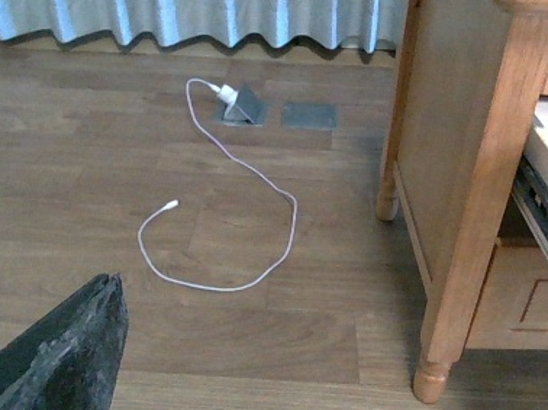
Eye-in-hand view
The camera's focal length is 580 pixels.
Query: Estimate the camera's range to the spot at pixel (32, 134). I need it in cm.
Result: 126 centimetres
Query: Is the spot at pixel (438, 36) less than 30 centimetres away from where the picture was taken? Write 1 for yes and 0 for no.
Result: 0
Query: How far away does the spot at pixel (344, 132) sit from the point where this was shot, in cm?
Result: 127 centimetres
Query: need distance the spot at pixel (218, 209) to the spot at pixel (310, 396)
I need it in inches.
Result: 16 inches
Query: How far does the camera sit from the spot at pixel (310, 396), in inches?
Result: 28 inches
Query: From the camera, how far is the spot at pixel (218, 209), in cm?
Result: 104 centimetres
